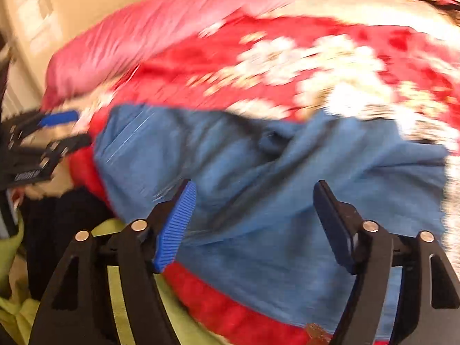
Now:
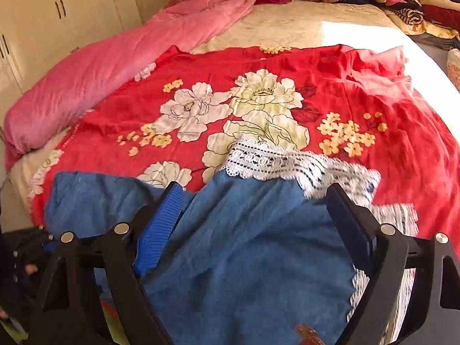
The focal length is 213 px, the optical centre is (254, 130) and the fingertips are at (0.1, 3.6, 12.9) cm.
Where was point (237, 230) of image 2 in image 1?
[350, 159]
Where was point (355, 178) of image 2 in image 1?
[440, 129]
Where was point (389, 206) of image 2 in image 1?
out of view
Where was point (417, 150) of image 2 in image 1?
out of view
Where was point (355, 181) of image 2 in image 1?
[441, 132]
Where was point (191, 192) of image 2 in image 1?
[294, 124]
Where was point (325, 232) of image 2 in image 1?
[421, 169]
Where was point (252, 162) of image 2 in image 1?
[351, 105]
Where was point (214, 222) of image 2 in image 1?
[326, 150]
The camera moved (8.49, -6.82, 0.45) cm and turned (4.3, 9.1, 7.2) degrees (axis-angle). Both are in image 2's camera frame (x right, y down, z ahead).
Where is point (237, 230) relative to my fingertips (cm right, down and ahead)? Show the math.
Same point in image 1: (350, 159)
Lens distortion: too large to triangulate
Depth by eye ≈ 20.6 cm
Right of the camera ≈ -1.8 cm
Down from the camera ≈ 10.6 cm
Offset = (right, down, depth) - fingertips = (-1.8, 10.6, 20.6) - (0.1, 3.6, 12.9) = (-1.9, 7.0, 7.7) cm
Between the fingers? no
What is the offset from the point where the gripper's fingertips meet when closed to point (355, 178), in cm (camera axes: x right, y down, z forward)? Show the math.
Same point in image 1: (440, 129)
Lens distortion: too large to triangulate
Depth by eye ≈ 22.6 cm
Right of the camera ≈ 11.9 cm
Down from the camera ≈ 5.7 cm
Offset = (right, down, depth) - fingertips = (11.9, 5.7, 22.6) - (0.1, 3.6, 12.9) = (11.8, 2.1, 9.7) cm
Between the fingers? no
